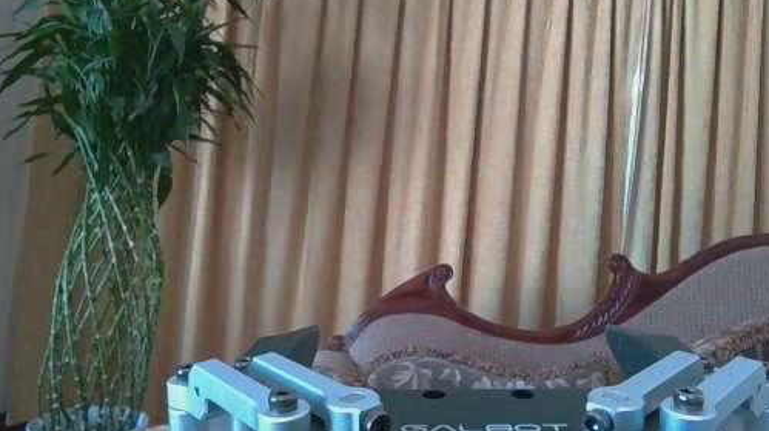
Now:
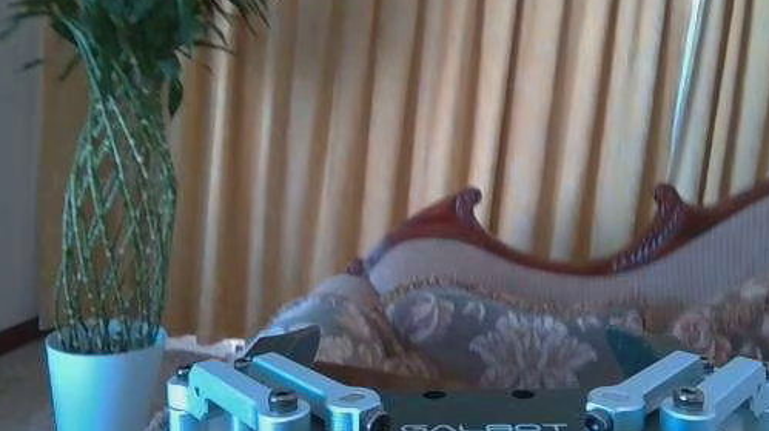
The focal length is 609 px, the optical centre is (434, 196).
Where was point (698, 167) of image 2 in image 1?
[649, 242]
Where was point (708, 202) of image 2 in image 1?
[659, 271]
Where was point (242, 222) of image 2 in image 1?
[221, 307]
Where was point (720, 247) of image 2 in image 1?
[671, 311]
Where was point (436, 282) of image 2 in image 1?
[414, 351]
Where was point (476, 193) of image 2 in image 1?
[448, 269]
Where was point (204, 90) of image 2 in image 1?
[187, 181]
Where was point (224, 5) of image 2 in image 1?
[211, 103]
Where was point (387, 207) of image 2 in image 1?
[363, 287]
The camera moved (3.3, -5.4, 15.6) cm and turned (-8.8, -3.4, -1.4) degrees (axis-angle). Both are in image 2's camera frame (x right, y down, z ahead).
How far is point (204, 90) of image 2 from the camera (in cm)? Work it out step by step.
In image 1: (187, 181)
Lens distortion: small
With the camera's turn undone = (187, 181) rotated by (8.8, 3.4, 1.4) degrees = (226, 82)
Shift in x = 226 - 204 = 22 px
Pixels from centre = 226 - 434 = -208 px
Depth = (focal length * move right - pixels from centre * move ahead) / shift = (609 * 3.3 - (-208) * 15.6) / 22 = (2009.7 - (-3244.8)) / 22 = 5254.5 / 22 = 238.8 cm
